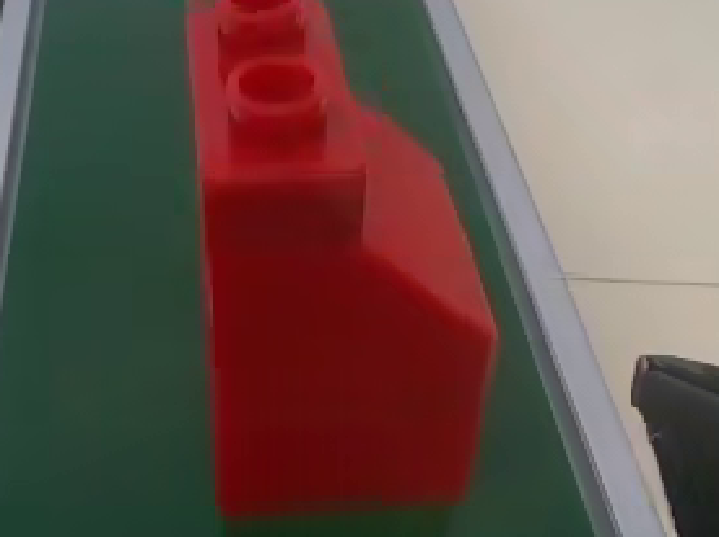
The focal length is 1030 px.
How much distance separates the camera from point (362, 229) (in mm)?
101

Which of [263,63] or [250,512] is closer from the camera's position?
[263,63]

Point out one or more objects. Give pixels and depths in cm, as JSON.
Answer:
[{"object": "red block", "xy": [325, 278], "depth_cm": 10.4}]

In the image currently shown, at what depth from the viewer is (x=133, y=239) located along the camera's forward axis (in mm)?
165

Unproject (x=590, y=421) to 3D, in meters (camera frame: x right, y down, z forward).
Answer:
(0.031, 0.021, 0.146)

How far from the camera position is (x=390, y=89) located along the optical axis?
0.656ft

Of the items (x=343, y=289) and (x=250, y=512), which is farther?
(x=250, y=512)

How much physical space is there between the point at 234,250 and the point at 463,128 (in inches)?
3.98

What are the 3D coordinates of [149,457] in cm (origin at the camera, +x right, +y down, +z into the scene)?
(-2.8, 2.5, 13.4)

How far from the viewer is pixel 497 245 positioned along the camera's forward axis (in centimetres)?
17.1

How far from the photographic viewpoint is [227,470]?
4.85 inches

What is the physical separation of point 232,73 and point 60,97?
102mm

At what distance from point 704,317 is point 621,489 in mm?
130

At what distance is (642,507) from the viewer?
136 mm

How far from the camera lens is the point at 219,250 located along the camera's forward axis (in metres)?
0.100

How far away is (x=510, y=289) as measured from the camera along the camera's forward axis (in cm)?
16.4

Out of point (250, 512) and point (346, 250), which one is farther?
point (250, 512)

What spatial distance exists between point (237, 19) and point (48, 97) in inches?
3.91
